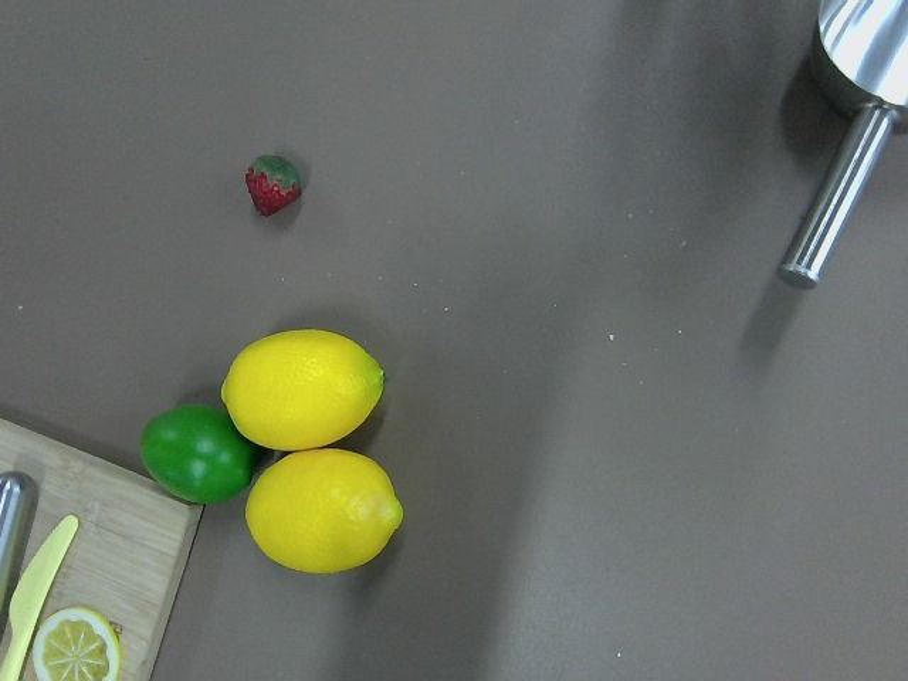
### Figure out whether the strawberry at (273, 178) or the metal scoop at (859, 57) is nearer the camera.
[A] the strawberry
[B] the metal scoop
B

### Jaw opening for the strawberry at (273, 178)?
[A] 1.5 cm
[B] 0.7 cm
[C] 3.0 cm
C

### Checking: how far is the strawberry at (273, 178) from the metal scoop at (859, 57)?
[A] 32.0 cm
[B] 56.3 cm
A

